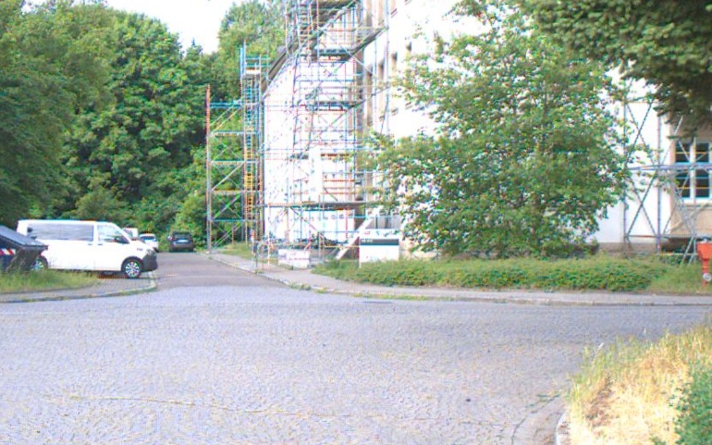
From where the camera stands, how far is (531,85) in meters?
41.0

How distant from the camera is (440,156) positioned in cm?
4127

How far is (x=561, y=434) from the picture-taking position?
39.0 ft

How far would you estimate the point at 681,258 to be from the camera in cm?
3970

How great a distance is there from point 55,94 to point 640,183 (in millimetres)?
31518

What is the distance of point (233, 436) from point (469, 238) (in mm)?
37013

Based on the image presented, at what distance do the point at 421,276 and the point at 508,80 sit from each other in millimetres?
5650

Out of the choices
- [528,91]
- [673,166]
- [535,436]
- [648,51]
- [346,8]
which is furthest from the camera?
[346,8]

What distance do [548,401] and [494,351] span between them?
207 inches

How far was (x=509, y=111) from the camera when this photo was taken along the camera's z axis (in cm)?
4087

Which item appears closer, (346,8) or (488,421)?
(488,421)

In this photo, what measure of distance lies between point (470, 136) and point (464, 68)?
7.46 m

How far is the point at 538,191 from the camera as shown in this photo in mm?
41022

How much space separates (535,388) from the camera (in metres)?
15.6

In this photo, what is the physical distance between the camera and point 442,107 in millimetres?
43762

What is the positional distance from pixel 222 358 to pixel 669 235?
3300 cm

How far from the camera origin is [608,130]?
4238 centimetres

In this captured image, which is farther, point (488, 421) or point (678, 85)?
point (678, 85)

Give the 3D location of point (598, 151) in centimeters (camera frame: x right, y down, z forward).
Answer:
(643, -182, 4108)

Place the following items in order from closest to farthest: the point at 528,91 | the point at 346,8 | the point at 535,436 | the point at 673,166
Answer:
1. the point at 535,436
2. the point at 528,91
3. the point at 673,166
4. the point at 346,8

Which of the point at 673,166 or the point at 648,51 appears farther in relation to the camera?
the point at 673,166

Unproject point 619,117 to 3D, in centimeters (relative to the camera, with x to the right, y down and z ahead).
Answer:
(827, -317, 4867)

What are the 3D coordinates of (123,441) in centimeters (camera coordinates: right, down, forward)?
(-168, 152, 1072)
